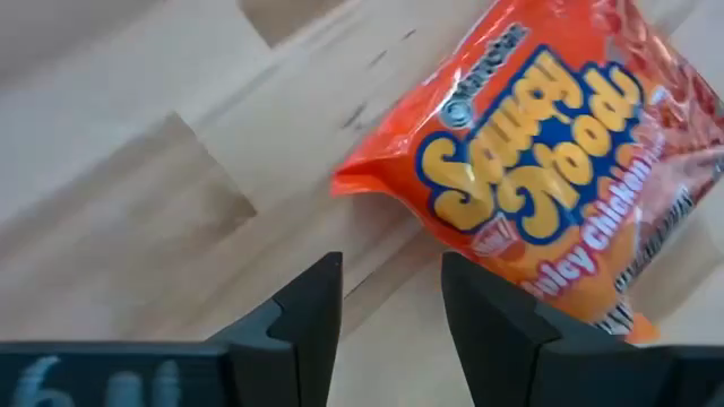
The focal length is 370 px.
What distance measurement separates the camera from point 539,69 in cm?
12.6

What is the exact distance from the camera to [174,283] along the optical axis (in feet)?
0.408

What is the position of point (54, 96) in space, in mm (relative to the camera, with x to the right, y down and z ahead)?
(-99, -35, 116)

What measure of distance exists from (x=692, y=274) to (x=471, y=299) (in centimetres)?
18.1

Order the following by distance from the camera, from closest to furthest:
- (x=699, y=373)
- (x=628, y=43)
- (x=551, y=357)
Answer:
(x=699, y=373) → (x=551, y=357) → (x=628, y=43)

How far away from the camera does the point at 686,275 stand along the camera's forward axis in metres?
0.188

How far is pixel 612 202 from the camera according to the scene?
0.395 ft

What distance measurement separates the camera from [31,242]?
0.114m

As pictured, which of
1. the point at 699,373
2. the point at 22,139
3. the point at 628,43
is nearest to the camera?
the point at 699,373

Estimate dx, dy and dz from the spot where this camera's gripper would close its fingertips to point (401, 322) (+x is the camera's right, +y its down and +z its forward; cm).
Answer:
(0.4, 2.7, 3.7)

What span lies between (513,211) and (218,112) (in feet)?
0.346

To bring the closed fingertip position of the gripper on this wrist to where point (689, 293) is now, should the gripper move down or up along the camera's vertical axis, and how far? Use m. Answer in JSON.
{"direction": "down", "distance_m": 0.026}

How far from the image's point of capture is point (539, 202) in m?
0.118

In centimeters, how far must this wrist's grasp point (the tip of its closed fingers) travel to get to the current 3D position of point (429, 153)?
3.8

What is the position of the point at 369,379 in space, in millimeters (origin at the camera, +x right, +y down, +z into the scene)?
(2, 67, 142)

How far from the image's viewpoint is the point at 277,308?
2.72 inches

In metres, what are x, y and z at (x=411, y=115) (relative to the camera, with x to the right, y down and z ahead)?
(0.016, -0.030, 0.122)

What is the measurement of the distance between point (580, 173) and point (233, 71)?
124mm

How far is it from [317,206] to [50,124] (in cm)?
8.9

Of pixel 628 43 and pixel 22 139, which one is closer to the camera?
pixel 22 139

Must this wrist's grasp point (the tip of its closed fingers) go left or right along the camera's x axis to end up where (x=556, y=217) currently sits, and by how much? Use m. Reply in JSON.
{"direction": "right", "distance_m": 0.052}

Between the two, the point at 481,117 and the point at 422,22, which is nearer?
the point at 481,117

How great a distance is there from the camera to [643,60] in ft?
0.441

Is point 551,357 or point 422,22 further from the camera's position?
point 422,22

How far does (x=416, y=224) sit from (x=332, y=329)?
2.87 inches

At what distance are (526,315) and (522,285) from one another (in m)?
0.055

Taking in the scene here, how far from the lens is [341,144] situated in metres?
0.141
